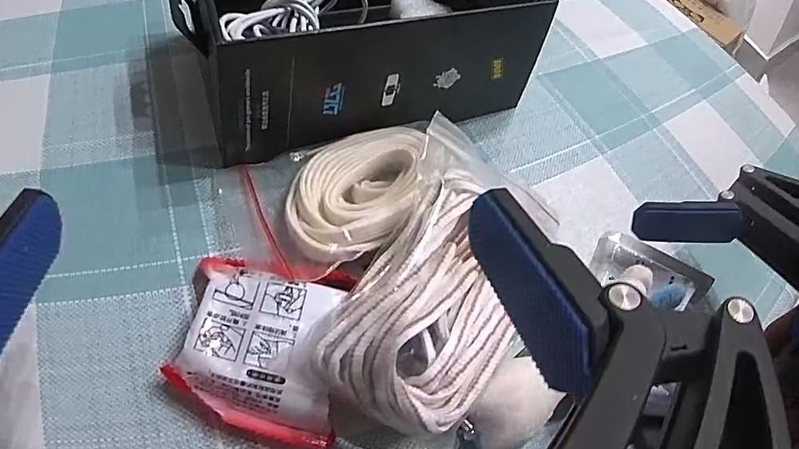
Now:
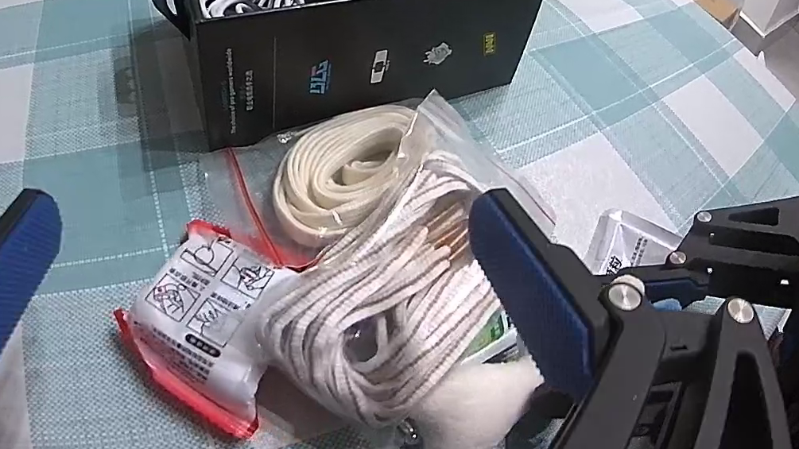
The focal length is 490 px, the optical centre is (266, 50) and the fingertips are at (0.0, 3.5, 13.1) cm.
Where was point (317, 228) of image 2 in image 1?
[328, 244]
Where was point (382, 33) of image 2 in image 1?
[394, 57]
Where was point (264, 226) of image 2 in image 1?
[276, 242]
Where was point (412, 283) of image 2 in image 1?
[448, 296]
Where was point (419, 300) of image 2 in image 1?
[457, 311]
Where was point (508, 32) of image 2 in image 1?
[515, 58]
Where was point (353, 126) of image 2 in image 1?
[364, 146]
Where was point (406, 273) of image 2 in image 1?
[442, 288]
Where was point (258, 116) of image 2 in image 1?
[272, 135]
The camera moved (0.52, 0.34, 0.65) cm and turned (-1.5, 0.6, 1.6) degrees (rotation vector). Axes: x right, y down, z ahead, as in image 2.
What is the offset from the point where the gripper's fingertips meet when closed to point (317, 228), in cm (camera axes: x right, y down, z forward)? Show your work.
In image 1: (328, 244)
Lens distortion: too large to triangulate
Depth ≈ 16.8 cm
Right of the camera ≈ 1.8 cm
Down from the camera ≈ 6.4 cm
From the fingertips = (right, down, depth) - fingertips = (1.8, 6.4, 16.8) - (0.0, 3.5, 13.1) = (1.8, 2.9, 3.7) cm
Between the fingers? no
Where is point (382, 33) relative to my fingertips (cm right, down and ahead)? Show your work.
In image 1: (394, 57)
Lens distortion: small
Corrected for the turn = (394, 57) rotated by (1.5, -0.6, -1.6) degrees = (389, 41)
Disparity in y = 41 - 33 = 8 px, too small to triangulate
Depth ≈ 20.3 cm
Right of the camera = (x - centre x) * depth / focal length = (382 - 266) * 20.3 / 490 = 4.8 cm
Down from the camera = (y - centre y) * depth / focal length = (33 - 50) * 20.3 / 490 = -0.7 cm
From the fingertips = (right, down, depth) - fingertips = (4.8, -0.7, 20.3) - (0.0, 3.5, 13.1) = (4.8, -4.2, 7.2) cm
Between the fingers? no
